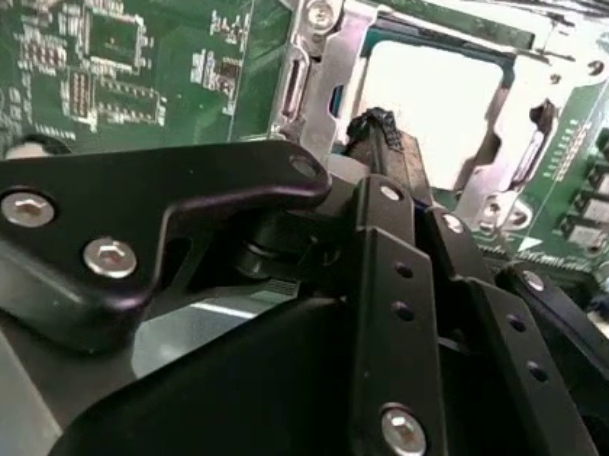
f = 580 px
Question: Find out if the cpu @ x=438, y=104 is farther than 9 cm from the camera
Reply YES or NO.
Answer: YES

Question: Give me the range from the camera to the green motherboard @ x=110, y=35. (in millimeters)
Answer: About 171 mm.

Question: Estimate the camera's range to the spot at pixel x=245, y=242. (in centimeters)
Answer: About 11.3 cm from the camera.

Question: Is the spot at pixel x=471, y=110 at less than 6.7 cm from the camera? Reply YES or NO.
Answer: NO

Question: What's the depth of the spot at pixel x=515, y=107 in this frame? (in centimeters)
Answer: About 16.6 cm.

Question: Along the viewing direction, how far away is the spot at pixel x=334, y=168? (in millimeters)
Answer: The camera is 134 mm from the spot at pixel x=334, y=168.

